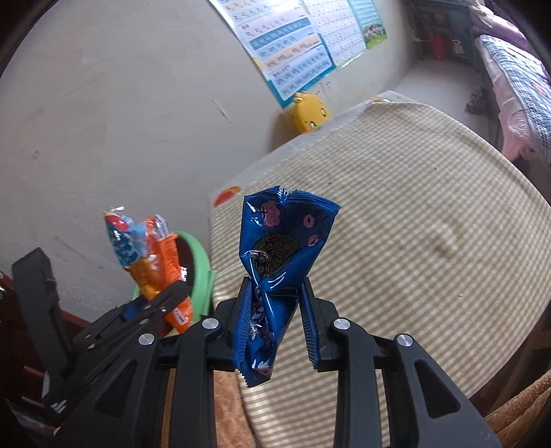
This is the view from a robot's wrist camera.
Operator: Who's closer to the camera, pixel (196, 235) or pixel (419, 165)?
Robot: pixel (419, 165)
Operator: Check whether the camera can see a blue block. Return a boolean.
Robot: false
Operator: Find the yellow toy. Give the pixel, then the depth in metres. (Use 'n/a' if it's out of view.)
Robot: (308, 112), 0.651 m
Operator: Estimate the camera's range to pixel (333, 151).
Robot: approx. 0.360 m
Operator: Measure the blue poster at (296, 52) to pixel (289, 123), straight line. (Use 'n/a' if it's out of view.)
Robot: approx. 0.303 m
